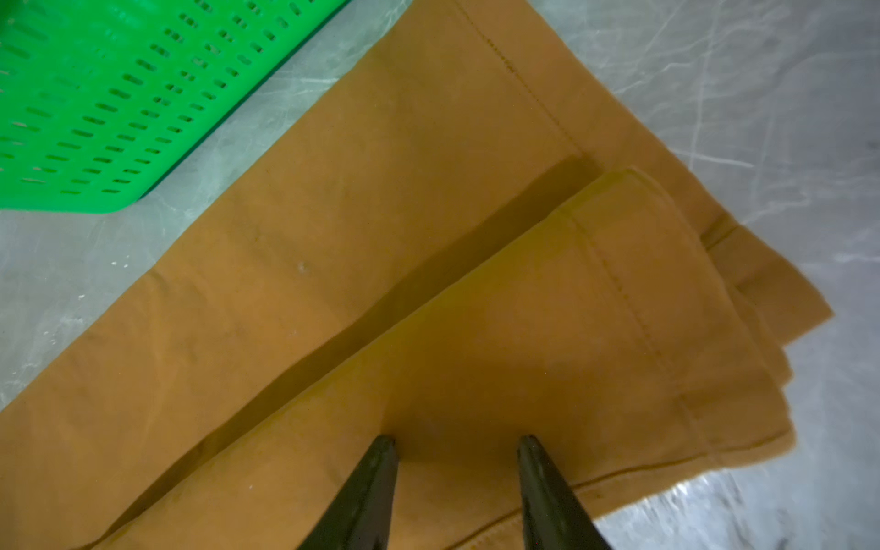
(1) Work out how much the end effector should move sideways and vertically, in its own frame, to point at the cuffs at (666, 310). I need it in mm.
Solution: 60 mm to the right, 41 mm up
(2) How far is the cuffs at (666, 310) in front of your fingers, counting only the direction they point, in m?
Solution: 0.011 m
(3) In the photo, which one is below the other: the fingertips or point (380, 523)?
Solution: point (380, 523)
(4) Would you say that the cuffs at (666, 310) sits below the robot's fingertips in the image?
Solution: no
